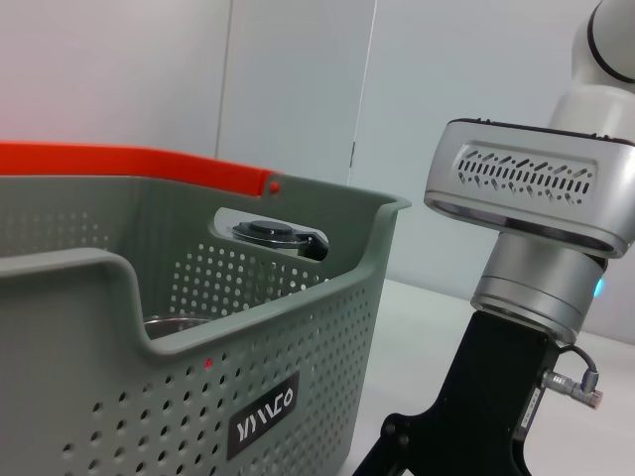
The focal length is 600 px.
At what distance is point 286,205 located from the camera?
0.474 metres

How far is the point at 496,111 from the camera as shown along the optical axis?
873 mm

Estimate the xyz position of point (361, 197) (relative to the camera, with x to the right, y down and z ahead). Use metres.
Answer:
(0.037, -0.032, 0.437)

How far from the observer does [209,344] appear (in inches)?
8.72

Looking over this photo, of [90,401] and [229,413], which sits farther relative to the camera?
[229,413]

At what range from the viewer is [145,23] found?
53.7 cm

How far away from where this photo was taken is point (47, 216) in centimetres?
44.5

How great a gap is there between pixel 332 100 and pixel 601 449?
57.5cm

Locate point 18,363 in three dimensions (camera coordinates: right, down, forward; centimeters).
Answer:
(-7.8, 3.2, 16.2)

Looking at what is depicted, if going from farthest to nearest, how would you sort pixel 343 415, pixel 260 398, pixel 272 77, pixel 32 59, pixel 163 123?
pixel 272 77 → pixel 163 123 → pixel 32 59 → pixel 343 415 → pixel 260 398

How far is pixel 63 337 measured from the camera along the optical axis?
17.1cm

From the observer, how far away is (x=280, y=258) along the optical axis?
1.583 ft

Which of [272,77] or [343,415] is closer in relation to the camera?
[343,415]

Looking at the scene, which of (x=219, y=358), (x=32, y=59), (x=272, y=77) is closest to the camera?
(x=219, y=358)

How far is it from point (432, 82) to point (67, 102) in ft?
1.918

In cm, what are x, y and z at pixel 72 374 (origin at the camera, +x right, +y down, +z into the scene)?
(-7.0, 3.9, 17.8)

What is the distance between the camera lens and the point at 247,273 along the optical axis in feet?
1.626

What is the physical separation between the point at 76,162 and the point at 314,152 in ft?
1.461

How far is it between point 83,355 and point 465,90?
811 mm

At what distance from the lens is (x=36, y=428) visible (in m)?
0.173

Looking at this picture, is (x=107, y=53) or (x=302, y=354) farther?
(x=107, y=53)

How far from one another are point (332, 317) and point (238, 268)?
0.614 ft

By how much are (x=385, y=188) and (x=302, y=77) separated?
25.6 centimetres
